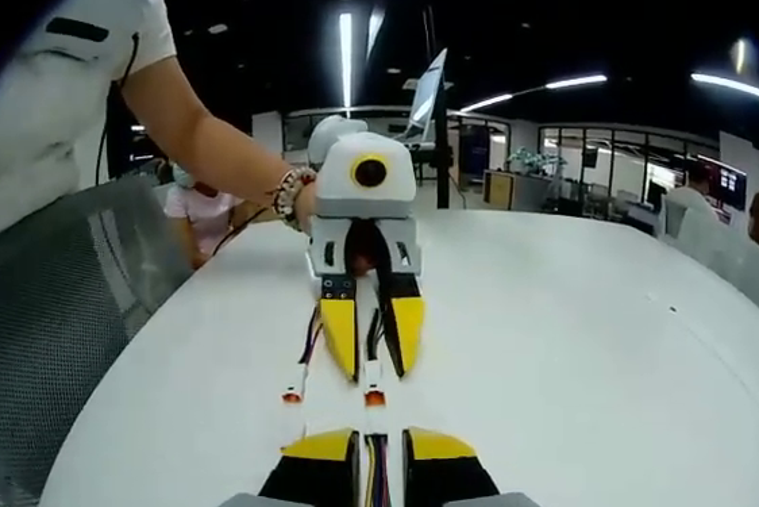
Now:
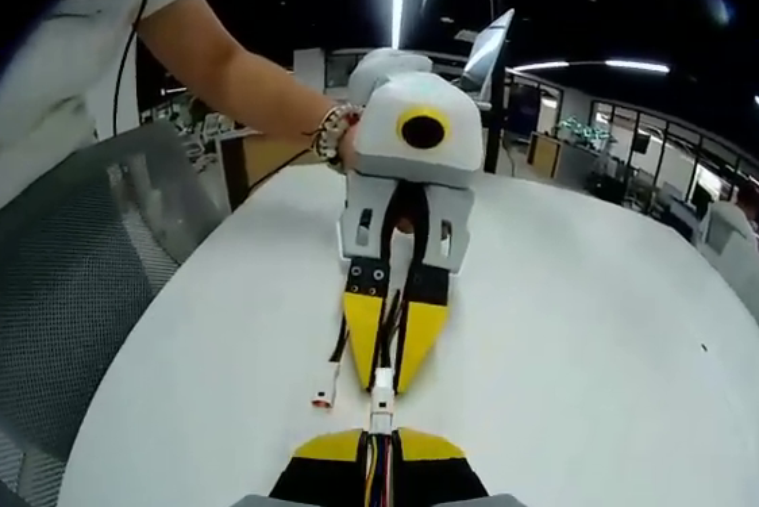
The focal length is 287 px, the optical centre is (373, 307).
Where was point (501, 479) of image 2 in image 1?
[492, 448]
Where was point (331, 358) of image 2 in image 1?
[300, 361]
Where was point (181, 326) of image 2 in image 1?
[161, 356]
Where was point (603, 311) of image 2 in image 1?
[565, 298]
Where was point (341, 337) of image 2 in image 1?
[308, 343]
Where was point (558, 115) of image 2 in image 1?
[508, 149]
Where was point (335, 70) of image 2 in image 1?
[292, 133]
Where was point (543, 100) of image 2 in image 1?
[492, 137]
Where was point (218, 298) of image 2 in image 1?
[195, 330]
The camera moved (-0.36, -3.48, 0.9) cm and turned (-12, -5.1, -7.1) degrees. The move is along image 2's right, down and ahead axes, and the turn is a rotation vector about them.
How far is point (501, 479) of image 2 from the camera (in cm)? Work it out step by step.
Match in image 1: (492, 448)
Lens distortion: too large to triangulate
Depth by eye ≈ 10.9 cm
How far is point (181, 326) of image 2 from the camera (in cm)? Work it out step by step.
Match in image 1: (161, 356)
Lens distortion: too large to triangulate
Depth by eye ≈ 18.1 cm
